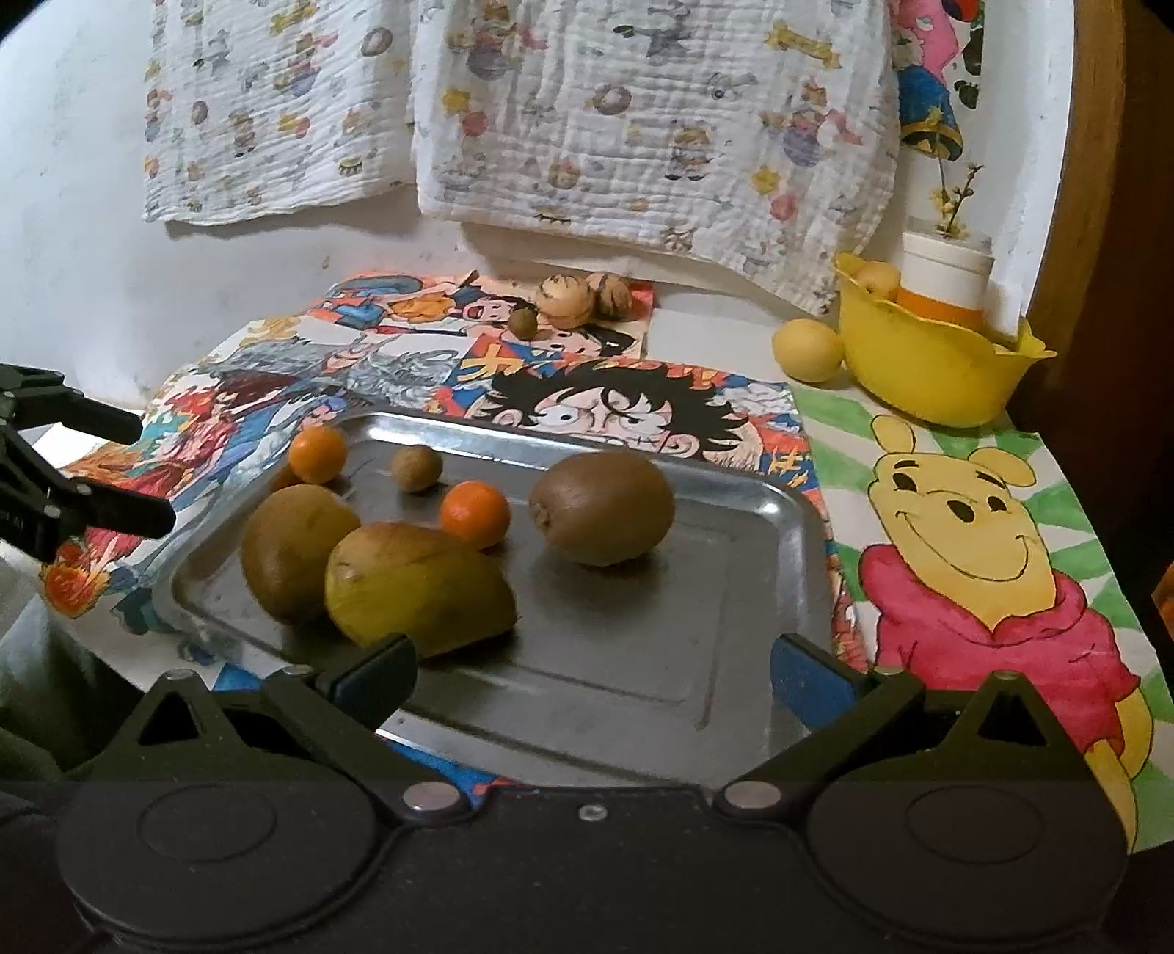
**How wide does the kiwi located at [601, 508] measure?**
0.060 meters

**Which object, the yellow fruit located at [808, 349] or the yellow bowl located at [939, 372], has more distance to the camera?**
The yellow fruit

